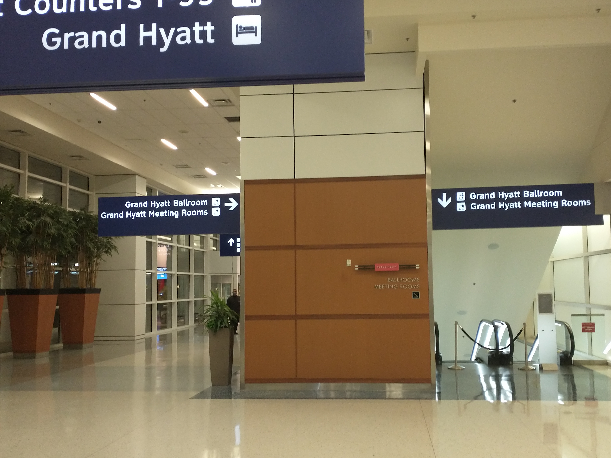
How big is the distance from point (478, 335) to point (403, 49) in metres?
7.29

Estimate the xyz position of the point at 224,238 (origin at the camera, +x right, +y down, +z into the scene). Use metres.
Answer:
(-1.77, 0.21, 12.04)

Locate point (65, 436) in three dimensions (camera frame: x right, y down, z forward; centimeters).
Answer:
(-230, 200, 531)

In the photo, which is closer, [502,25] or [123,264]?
[502,25]

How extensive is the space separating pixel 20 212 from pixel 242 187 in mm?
5978

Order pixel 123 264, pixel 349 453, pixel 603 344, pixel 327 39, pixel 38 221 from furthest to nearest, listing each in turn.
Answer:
pixel 123 264
pixel 38 221
pixel 603 344
pixel 349 453
pixel 327 39

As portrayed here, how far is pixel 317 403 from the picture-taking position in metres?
6.68

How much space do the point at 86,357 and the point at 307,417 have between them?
7522 millimetres

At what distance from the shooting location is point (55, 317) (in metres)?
14.0

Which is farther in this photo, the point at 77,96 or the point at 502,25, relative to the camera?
the point at 77,96

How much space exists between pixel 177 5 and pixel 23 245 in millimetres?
10726

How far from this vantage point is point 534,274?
459 inches

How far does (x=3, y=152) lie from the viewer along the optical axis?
12248 mm

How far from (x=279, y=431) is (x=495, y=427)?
214 centimetres

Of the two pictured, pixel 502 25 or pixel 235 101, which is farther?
pixel 235 101

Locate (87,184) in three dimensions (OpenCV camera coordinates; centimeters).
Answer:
(-608, -123, 1566)

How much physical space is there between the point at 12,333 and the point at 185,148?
5.86 meters

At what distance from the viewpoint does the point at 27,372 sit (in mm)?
9790

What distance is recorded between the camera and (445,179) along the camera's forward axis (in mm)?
10707

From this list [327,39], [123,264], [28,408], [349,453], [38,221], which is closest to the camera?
[327,39]

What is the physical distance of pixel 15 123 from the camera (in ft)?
35.2

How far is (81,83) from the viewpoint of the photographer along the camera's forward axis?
8.15 feet

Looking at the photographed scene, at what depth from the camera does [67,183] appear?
47.8 ft
